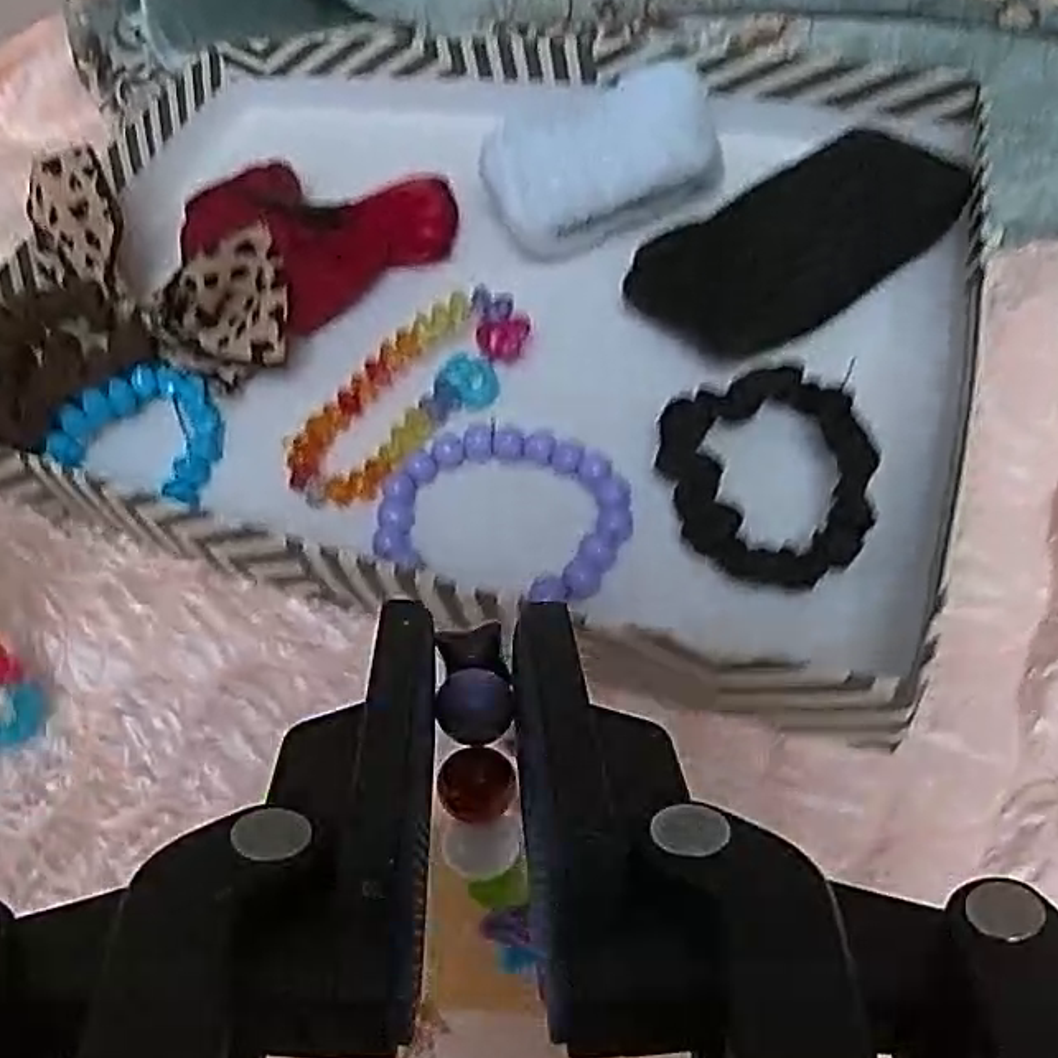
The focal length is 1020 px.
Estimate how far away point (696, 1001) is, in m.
0.07
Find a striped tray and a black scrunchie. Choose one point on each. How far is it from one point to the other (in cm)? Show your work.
Striped tray: pixel (813, 699), depth ≈ 19.5 cm
Black scrunchie: pixel (711, 528), depth ≈ 25.0 cm
Gap in the image plane ≈ 3.0 cm
Depth gap = 25.0 − 19.5 = 5.5 cm
Distance = √(gap in the image plane² + depth gap²) = √(3.0² + 5.5²) = 6.3 cm
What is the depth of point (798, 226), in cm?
28.6
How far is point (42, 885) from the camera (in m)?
0.22
